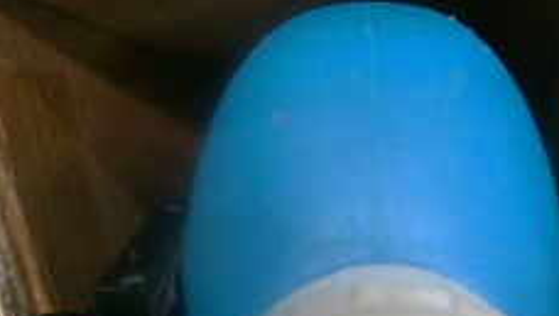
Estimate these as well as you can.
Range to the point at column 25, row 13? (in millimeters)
94
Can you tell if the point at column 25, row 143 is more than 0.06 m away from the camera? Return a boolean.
true
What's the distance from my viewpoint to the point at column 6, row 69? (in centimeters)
8.7
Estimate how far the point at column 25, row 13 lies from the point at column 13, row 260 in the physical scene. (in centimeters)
4.2
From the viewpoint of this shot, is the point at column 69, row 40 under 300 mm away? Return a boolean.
true
